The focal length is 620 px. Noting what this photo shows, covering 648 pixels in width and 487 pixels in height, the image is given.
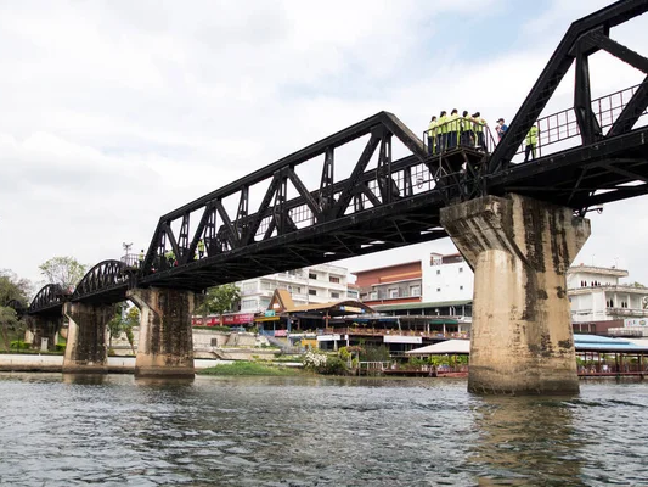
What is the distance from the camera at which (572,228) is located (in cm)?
2596

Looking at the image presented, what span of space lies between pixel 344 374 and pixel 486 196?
45154mm

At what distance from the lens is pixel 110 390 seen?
119 ft

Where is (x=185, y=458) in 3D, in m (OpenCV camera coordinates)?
(-2.51, 3.89, 11.37)

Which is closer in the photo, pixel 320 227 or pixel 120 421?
pixel 120 421

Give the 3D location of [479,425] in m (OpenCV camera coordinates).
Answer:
(3.93, 4.59, 15.67)

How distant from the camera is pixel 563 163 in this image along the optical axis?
69.4 ft

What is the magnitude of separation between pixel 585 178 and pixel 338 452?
16.1 metres

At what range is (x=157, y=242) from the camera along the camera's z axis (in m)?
55.7

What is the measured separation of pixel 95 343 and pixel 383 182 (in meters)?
55.2

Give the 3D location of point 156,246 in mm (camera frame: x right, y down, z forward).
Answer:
(-14853, 268, 55567)

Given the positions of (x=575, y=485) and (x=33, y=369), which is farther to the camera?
(x=33, y=369)

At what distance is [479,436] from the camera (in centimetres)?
1370

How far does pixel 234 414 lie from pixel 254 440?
661 cm

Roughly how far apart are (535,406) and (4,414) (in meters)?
16.8

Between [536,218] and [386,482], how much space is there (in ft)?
60.4

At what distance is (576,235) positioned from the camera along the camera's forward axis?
26110 millimetres

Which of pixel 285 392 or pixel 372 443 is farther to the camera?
pixel 285 392

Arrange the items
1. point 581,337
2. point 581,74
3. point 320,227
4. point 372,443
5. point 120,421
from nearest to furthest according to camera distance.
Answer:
1. point 372,443
2. point 120,421
3. point 581,74
4. point 320,227
5. point 581,337

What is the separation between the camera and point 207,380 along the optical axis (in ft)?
169

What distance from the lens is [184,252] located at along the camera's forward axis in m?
51.0

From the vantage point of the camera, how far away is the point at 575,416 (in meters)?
17.6

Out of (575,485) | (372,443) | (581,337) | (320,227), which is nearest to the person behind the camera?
(575,485)
